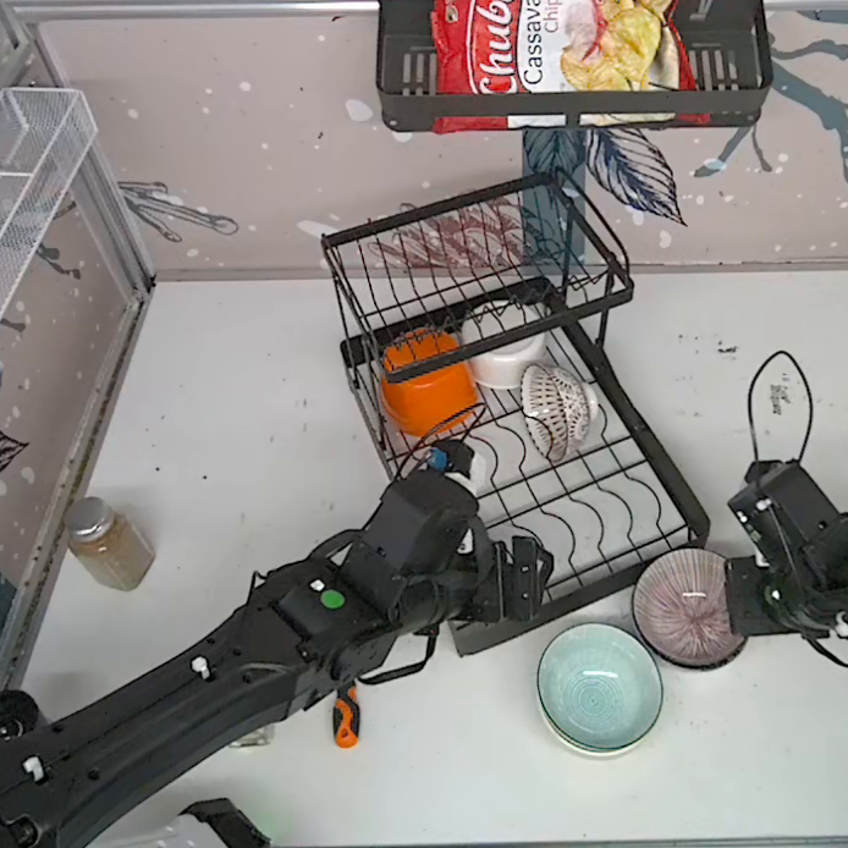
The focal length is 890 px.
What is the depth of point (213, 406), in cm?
109.5
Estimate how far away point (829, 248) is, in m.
1.263
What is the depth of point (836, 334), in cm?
116.7
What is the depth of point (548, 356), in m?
1.105
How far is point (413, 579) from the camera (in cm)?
63.4
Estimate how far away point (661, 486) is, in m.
0.991
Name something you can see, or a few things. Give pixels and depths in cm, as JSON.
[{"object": "white patterned bowl", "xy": [562, 407], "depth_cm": 95.2}, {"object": "orange plastic bowl", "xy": [428, 384], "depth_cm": 99.3}, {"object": "white ceramic bowl", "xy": [511, 364], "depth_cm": 104.9}, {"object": "black wire dish rack", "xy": [471, 346], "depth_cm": 82.5}]
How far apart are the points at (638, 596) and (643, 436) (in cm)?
19.4
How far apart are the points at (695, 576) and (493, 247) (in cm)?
56.0
